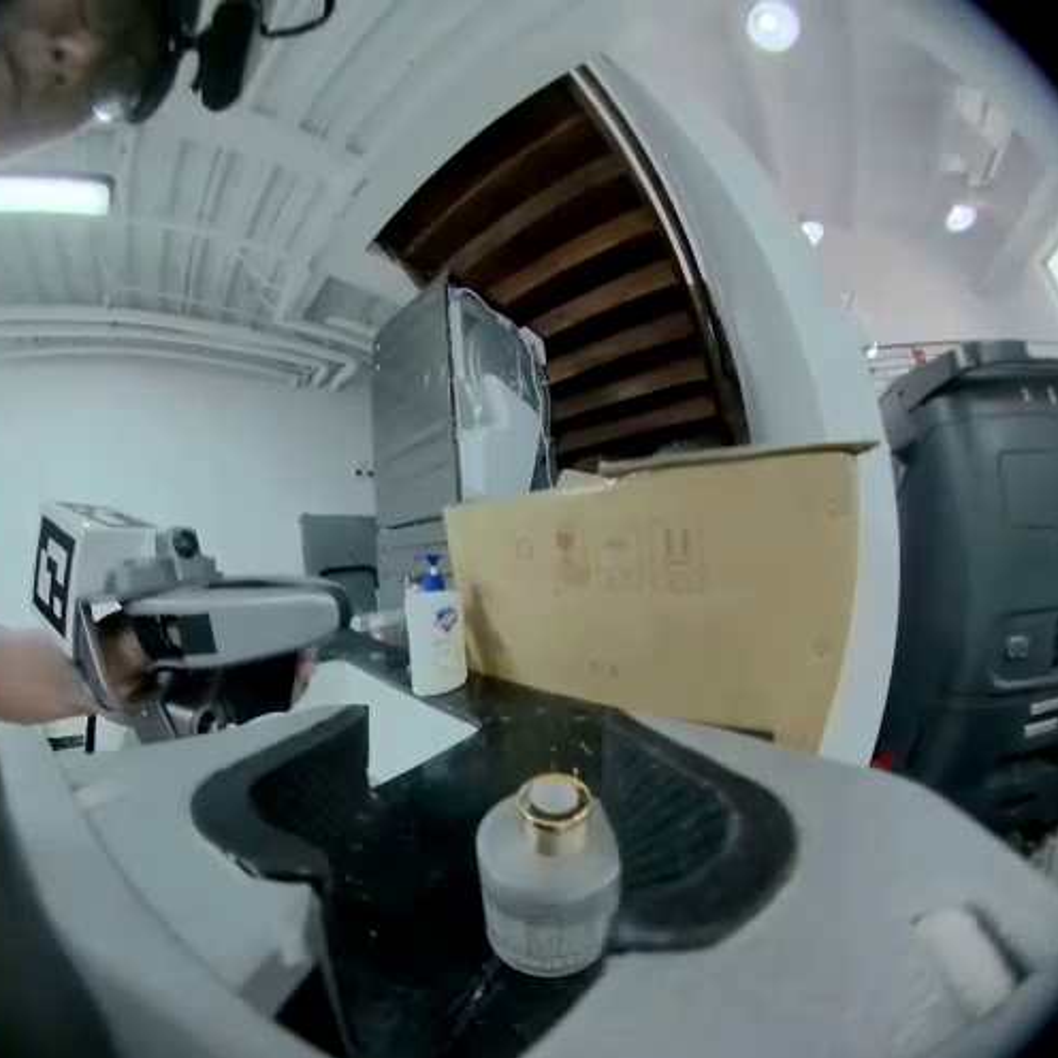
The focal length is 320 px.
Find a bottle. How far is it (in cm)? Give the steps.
Position in the image: (431, 608)
Edges: (408, 627), (461, 623)
Apparent span = √((461 - 408)² + (627 - 623)²) = 53 px
Physical span ≈ 7.7 cm
Distance from the camera = focal length × physical span / apparent span = 320 × 7.7 / 53 = 46.5 cm
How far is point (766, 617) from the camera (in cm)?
23.2
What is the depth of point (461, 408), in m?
0.94
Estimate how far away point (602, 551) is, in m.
0.33
